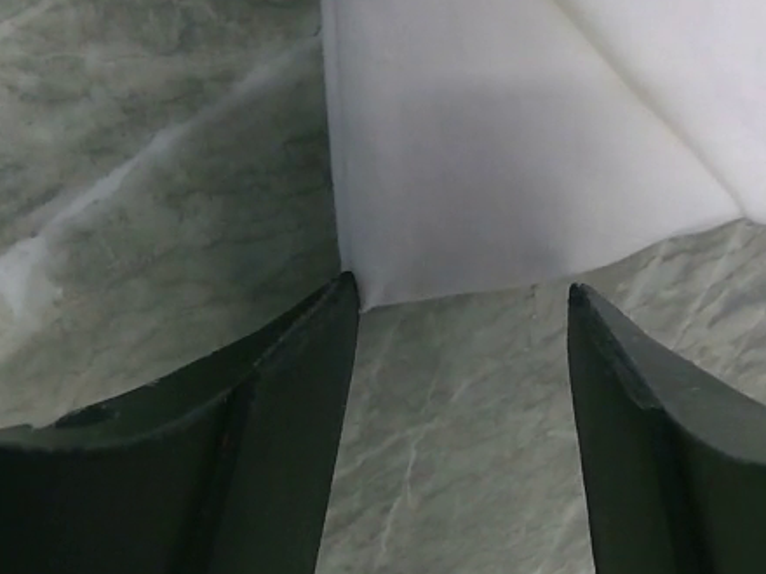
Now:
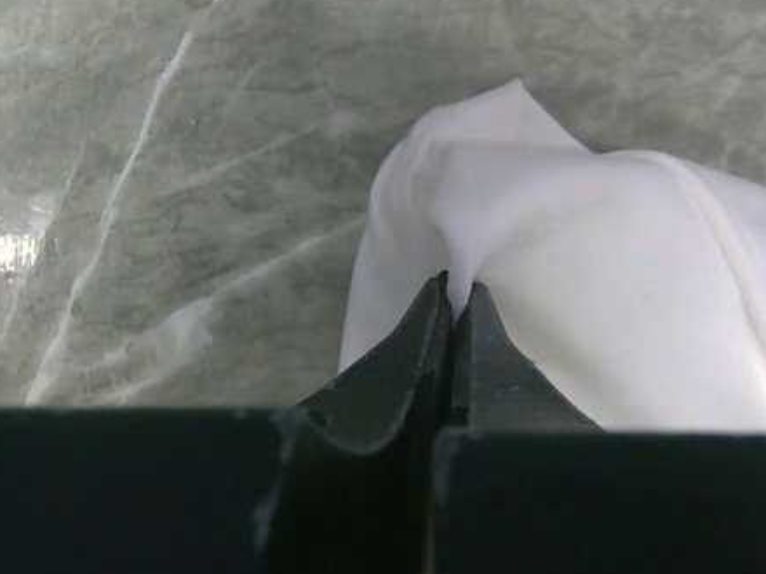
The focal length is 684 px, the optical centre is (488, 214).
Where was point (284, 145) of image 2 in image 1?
out of view
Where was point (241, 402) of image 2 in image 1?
[134, 360]
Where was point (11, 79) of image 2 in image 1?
out of view
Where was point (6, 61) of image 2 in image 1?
out of view
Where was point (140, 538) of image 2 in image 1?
on the gripper
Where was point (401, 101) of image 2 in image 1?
out of view
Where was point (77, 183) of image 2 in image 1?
out of view
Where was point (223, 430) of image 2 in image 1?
on the gripper
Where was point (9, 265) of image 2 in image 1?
out of view
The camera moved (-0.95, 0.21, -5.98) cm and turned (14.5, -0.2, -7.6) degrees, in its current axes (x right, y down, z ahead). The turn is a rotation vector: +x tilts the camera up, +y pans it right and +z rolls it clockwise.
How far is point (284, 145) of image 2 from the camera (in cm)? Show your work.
Match in image 1: out of view, so can't triangulate
Depth by eye ≈ 17.6 cm
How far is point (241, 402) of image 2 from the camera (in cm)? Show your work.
Match in image 1: (134, 360)
Lens distortion: small
Corrected for the turn = (134, 360) rotated by (-14.5, 0.2, 7.6) degrees = (78, 500)
Shift in x = 78 - 241 = -163 px
Pixels from centre = 78 - 488 = -410 px
Depth = (focal length · move right - pixels from centre · move ahead) / shift = (684 · (-0.95) - (-410) · (-5.98)) / (-163) = (-649.8 - 2451.8) / (-163) = -3101.6 / (-163) = 19.0 cm
